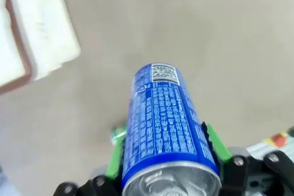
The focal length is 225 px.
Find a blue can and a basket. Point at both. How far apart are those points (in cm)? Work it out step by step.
Blue can: pixel (164, 126), depth ≈ 11.4 cm
Basket: pixel (15, 29), depth ≈ 22.0 cm
Gap in the image plane ≈ 21.0 cm
Depth gap = 22.0 - 11.4 = 10.6 cm
Straight-line distance = √(gap in the image plane² + depth gap²) = √(21.0² + 10.6²) = 23.5 cm
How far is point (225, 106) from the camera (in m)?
0.504
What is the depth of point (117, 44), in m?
0.440
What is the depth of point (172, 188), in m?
0.096
